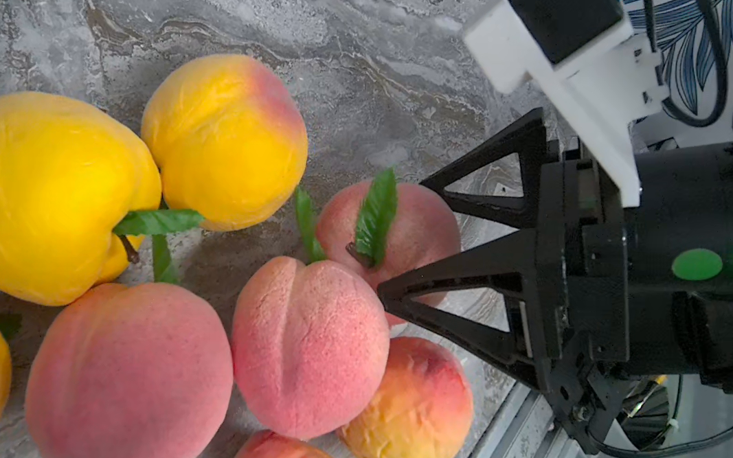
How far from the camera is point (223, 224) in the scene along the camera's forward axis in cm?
21.2

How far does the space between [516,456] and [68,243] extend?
317 millimetres

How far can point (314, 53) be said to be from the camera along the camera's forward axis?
323mm

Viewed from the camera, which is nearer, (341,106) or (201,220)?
(201,220)

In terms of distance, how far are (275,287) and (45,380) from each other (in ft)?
0.301

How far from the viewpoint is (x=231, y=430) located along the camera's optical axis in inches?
8.99

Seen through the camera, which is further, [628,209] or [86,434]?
[628,209]

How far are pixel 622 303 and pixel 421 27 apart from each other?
282 mm

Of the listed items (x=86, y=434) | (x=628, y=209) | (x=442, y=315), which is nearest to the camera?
(x=86, y=434)

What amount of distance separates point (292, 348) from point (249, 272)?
0.270 feet

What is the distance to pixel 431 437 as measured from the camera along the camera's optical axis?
0.222m

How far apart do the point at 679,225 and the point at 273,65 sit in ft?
0.759

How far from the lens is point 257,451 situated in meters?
0.197

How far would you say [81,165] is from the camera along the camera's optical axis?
153 millimetres

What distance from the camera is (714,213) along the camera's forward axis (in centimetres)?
20.0

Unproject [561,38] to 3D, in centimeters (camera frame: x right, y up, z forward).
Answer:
(6.8, 6.3, 17.9)

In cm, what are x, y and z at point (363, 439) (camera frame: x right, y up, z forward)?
(-0.3, -10.0, 23.1)

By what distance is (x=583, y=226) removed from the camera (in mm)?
195

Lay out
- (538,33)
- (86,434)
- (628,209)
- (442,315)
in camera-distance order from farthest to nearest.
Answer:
(442,315) → (628,209) → (538,33) → (86,434)

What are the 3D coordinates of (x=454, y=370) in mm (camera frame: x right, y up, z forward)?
(41, -66, 233)

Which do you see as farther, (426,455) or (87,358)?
(426,455)

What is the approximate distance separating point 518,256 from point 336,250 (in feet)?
0.285

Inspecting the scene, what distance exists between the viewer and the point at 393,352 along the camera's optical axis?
0.774 feet
